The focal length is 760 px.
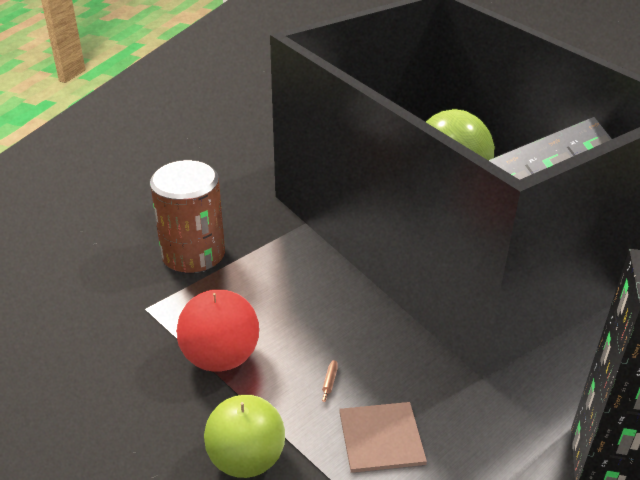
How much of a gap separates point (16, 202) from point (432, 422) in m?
0.606

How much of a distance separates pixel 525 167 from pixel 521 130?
0.198 metres

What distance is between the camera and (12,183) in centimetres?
101.4

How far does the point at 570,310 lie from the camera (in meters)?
0.781

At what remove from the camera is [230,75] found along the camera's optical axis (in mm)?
1278

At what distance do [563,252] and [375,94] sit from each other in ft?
0.764

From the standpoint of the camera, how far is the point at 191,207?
0.811 m

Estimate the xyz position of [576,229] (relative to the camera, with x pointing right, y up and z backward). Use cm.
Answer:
(23.5, 1.0, -69.8)

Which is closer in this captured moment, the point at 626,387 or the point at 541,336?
the point at 626,387

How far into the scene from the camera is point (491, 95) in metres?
0.951

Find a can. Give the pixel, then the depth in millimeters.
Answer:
[188, 216], 817 millimeters

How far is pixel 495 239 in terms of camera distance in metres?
0.656

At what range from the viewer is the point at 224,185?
1.014 m

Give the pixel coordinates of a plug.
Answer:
[329,379]

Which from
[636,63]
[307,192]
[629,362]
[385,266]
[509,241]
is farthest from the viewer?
[636,63]

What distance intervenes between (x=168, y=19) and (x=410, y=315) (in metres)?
2.914

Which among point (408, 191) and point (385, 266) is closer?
point (408, 191)

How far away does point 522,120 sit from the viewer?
3.023 feet

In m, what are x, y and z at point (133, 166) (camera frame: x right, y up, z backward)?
(-0.257, 0.101, -1.050)
